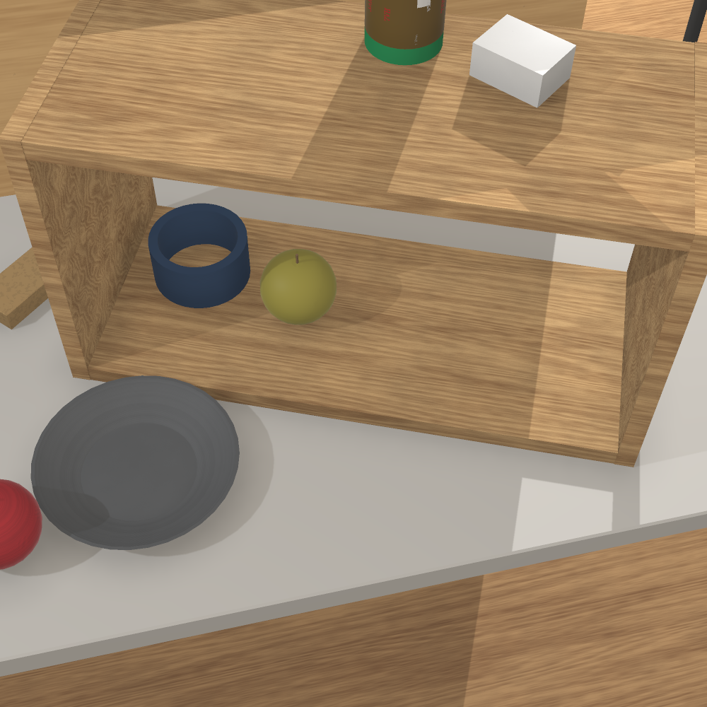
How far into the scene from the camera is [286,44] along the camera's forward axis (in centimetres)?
88.3

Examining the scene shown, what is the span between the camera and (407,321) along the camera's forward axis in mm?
1059

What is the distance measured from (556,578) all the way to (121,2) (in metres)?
1.131

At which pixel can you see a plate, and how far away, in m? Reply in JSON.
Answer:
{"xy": [135, 462], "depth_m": 0.973}

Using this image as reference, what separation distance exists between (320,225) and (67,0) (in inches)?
17.20

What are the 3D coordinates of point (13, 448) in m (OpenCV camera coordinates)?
(-0.301, 0.084, 0.986)

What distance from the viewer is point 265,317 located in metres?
1.061

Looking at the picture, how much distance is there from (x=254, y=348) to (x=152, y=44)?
11.56 inches

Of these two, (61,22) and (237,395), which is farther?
(61,22)

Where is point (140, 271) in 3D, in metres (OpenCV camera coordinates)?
(-0.210, -0.080, 1.096)

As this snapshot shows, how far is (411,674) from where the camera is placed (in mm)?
1612

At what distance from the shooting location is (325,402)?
99.9 centimetres

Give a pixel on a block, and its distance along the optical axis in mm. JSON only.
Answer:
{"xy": [522, 60], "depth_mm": 825}

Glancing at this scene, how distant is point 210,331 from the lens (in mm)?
1049

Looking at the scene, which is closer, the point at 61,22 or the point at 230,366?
the point at 230,366

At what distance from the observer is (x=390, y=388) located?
1.010m

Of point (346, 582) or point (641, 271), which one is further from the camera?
point (641, 271)

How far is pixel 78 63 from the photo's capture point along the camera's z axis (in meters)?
0.866

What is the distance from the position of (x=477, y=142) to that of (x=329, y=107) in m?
0.115
